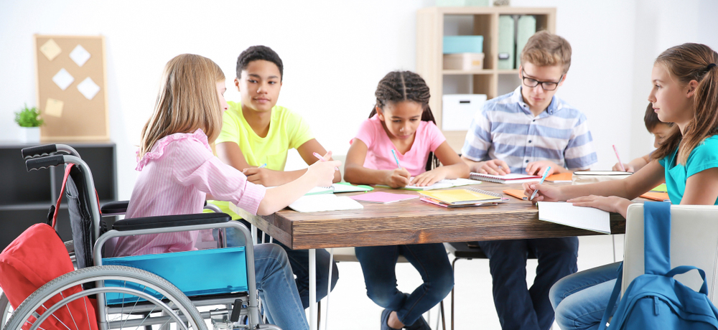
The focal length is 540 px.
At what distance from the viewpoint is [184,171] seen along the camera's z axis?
4.16 feet

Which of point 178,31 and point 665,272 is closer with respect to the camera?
point 665,272

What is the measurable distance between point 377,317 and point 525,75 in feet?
4.14

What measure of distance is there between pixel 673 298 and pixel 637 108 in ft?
11.3

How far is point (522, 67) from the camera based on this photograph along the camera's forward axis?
2133 mm

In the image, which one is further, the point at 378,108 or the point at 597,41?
the point at 597,41

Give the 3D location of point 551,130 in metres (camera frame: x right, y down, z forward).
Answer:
(0.78, -0.14, 2.18)

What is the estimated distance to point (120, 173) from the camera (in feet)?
11.7

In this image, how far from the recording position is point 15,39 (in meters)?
3.37

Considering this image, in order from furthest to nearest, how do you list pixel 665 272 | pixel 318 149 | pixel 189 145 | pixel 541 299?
pixel 318 149 → pixel 541 299 → pixel 189 145 → pixel 665 272

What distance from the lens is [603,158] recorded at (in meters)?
4.12

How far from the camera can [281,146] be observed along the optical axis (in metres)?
2.10

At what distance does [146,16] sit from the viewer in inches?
138

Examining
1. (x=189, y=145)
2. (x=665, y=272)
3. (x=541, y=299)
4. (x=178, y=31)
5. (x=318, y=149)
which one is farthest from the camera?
(x=178, y=31)

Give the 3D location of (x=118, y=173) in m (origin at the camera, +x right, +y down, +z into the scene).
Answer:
(-1.60, 0.06, 3.57)

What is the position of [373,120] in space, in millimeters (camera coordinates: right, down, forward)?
(55, -178, 2129)

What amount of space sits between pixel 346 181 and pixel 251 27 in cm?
208

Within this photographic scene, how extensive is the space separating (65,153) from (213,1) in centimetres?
246

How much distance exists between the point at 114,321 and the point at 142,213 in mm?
277

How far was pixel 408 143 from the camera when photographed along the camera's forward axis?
213 centimetres

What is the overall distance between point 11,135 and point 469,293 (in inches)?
118

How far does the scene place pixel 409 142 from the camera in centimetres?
213

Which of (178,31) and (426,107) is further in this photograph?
(178,31)
